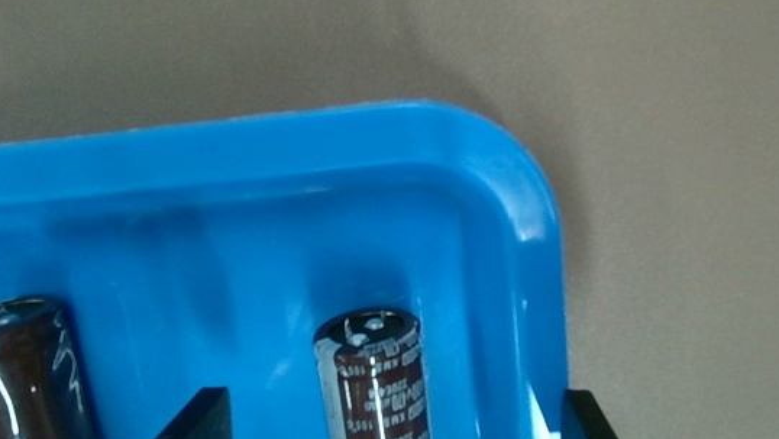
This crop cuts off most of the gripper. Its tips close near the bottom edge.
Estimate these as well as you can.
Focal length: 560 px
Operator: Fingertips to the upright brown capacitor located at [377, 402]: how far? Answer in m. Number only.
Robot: 0.022
